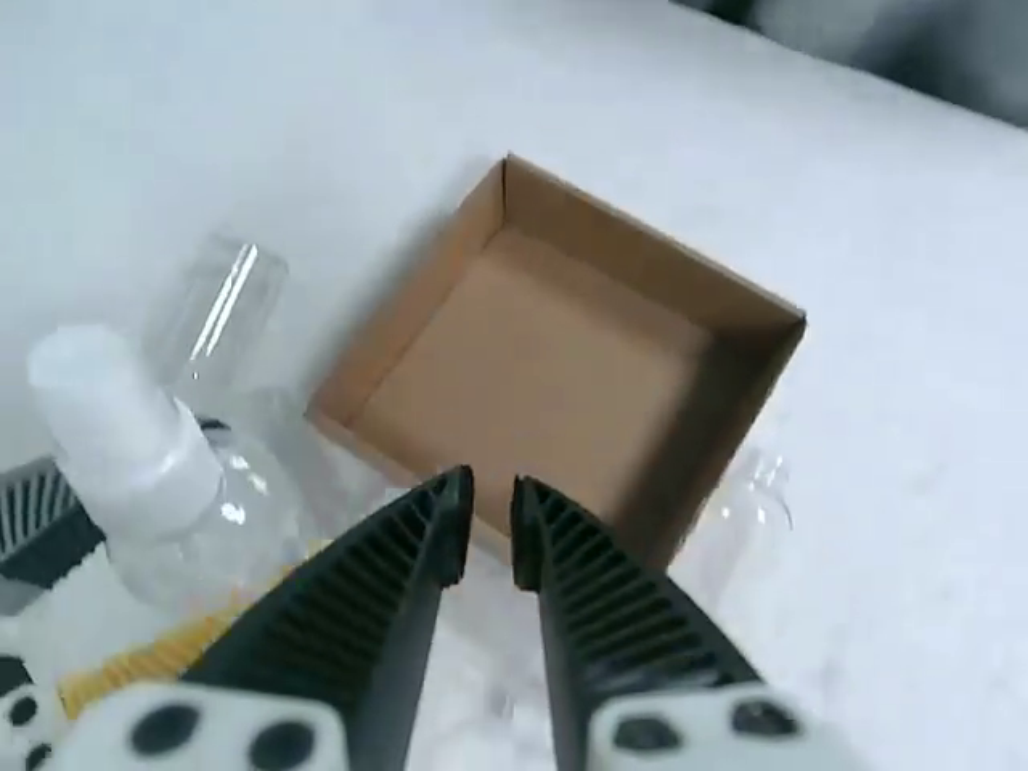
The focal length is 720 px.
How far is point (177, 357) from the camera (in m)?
0.365
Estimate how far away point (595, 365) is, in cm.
36.1
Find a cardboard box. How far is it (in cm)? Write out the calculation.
Pixel: (562, 346)
Opposite edges: (405, 283), (720, 472)
Apparent size = sqrt((720 - 405)**2 + (472 - 283)**2) = 367 px
True size ~ 16.9 cm
Distance = focal length * true size / apparent size = 720 * 16.9 / 367 = 33.2 cm
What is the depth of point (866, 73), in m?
0.446
